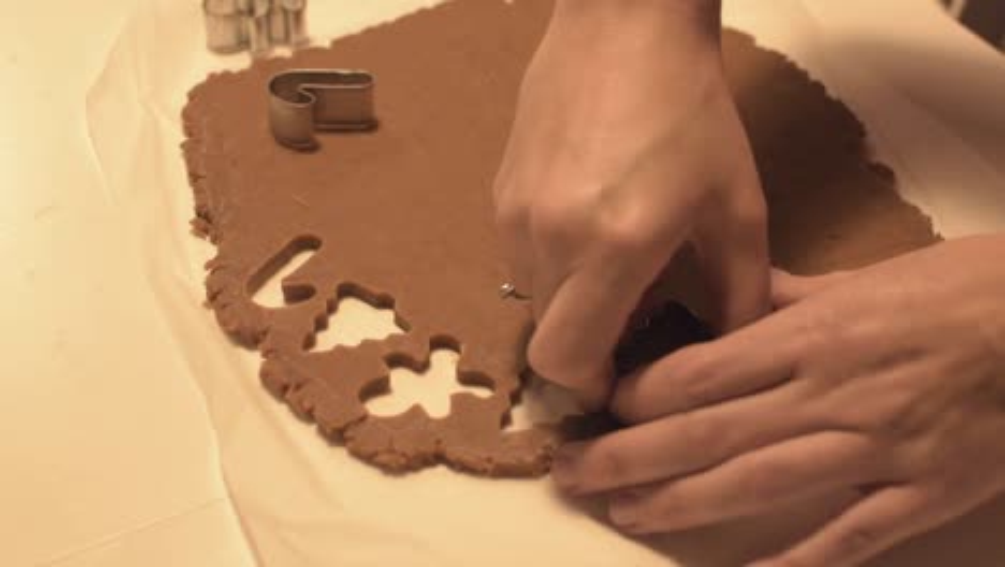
I need to know: is the cut out shape in dough at [426, 387] nearer the camera than the metal cookie cutter at [318, 104] is?
Answer: yes
What's the range from the camera to the point at [50, 254]? In cm, please. Leave out the unit.
Answer: 63.9
how far away is the point at [355, 140] from the camera in this shot
In cm, please. Leave out the unit.
Answer: 68.8
How far apart are the point at [355, 140] and the cut out shape in dough at [426, 387] in real space, point to point? In cm, please. Leave out the unit.
Answer: 14.1
